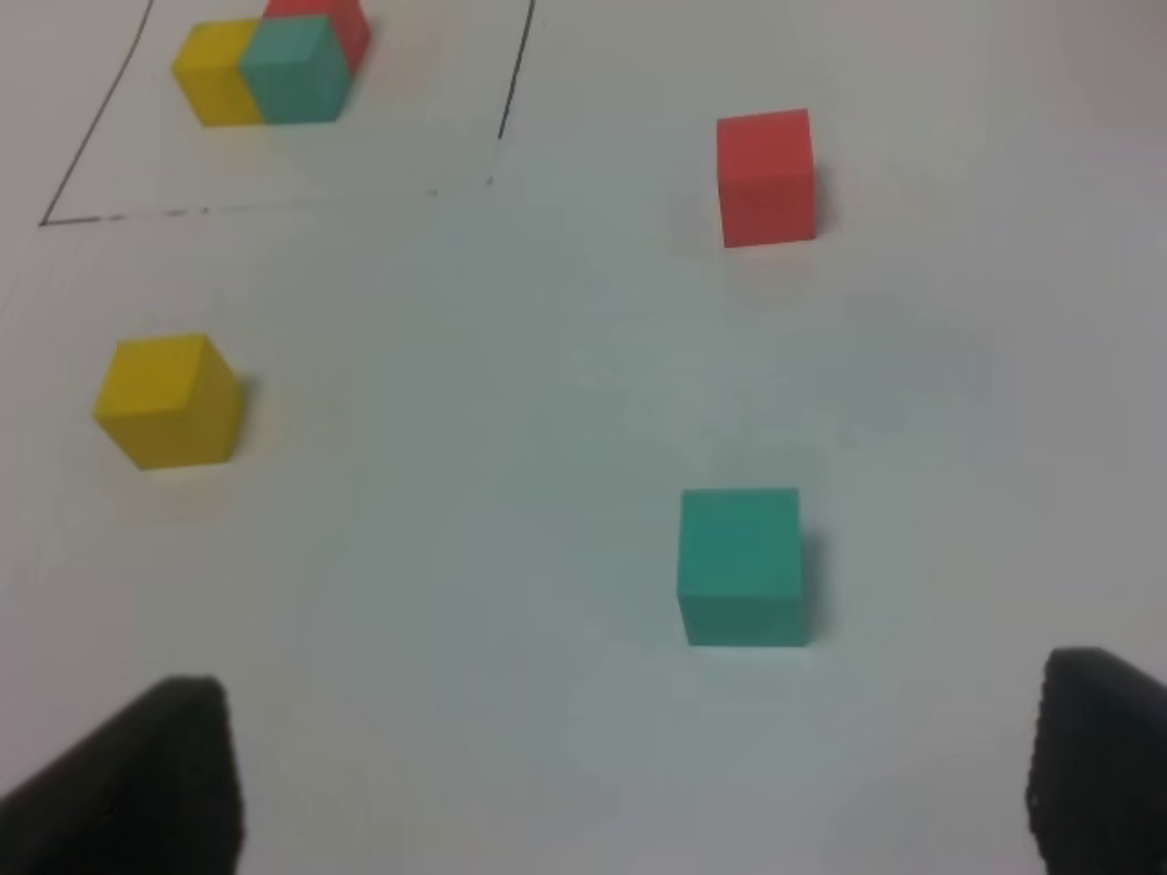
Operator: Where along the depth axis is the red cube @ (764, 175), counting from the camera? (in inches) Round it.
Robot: 18
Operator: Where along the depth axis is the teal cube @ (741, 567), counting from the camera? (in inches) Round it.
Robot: 14
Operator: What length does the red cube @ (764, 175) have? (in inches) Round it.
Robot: 2
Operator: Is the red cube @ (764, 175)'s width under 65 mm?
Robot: Yep.
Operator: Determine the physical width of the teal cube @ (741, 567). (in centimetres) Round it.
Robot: 4
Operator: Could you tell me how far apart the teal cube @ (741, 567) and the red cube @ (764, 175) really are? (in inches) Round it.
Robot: 7
